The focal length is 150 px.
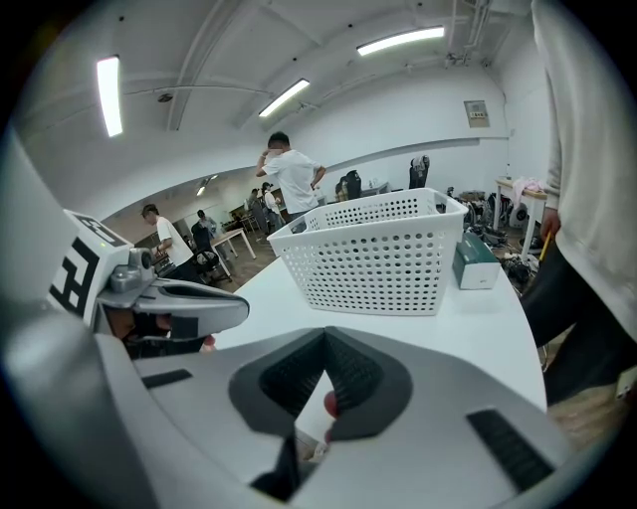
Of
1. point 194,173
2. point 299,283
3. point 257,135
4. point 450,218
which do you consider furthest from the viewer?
point 257,135

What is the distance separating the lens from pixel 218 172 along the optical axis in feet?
9.202

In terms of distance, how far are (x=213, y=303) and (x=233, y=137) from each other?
177.48 inches

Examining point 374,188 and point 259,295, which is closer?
point 259,295

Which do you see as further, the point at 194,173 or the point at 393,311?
the point at 194,173

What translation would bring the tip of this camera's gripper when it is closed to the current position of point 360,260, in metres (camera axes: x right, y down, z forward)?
(0.066, -0.041, 0.124)

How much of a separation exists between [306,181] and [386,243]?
1.525 m

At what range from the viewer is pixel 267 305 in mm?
440

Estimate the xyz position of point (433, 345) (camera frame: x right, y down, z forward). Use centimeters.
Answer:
(18.9, 15.8, 19.9)

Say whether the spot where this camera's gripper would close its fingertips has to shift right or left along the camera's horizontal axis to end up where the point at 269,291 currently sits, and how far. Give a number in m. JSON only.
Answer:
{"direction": "left", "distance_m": 0.184}

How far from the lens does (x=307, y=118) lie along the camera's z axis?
9.984 ft

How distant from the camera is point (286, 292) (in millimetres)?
474

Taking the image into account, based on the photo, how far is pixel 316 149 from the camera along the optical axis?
3430 mm

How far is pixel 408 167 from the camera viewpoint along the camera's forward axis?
2697mm

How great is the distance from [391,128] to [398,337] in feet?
12.268

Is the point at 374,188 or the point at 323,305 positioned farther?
the point at 374,188

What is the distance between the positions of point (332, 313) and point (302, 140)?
4.473 m

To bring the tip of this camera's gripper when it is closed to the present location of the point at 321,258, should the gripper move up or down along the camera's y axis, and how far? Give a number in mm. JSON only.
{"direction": "up", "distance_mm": 44}

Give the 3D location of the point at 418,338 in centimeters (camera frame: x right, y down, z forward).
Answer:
(17.1, 15.3, 22.2)

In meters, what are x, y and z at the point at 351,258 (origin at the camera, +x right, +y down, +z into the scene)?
(0.045, 0.009, 0.235)

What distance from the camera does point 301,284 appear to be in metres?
0.332

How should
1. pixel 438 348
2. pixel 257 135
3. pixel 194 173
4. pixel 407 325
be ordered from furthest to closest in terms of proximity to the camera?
1. pixel 257 135
2. pixel 194 173
3. pixel 407 325
4. pixel 438 348

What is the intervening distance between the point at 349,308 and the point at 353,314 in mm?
20

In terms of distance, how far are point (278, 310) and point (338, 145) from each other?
12.825ft

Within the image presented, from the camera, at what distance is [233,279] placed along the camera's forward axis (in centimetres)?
251.9

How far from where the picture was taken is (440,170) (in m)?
2.356

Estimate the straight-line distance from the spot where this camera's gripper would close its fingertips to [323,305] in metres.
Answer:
0.251
